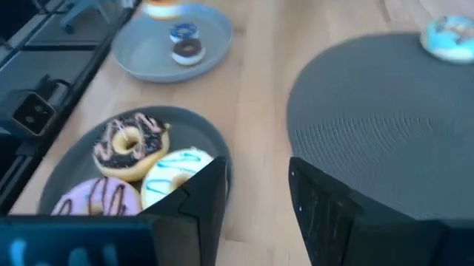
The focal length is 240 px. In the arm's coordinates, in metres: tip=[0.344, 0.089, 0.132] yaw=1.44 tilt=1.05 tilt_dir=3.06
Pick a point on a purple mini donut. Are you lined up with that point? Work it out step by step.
Purple mini donut: pixel (183, 32)
Where the gripper would land if it went straight down: (261, 250)
Gap right in the picture: about -0.106 m
Gap up in the picture: about 0.314 m
Picture right, in the arm's axes = (cos(yaw), sin(yaw)) = (cos(1.44), sin(1.44)) = (0.130, 0.991)
Picture up, in the arm's axes = (-sin(yaw), cos(yaw)) = (-0.991, 0.130)
Move = gap right * picture right + gap up * picture up = -0.106 * (0.130, 0.991) + 0.314 * (-0.991, 0.130) = (-0.325, -0.064) m
Target = tip + move = (0.344, 0.089) + (-0.325, -0.064) = (0.019, 0.025) m
Length of the move = sqrt((-0.325)^2 + (-0.064)^2) = 0.331 m
Lined up (within 0.02 m)? 0.331 >= 0.02, so no
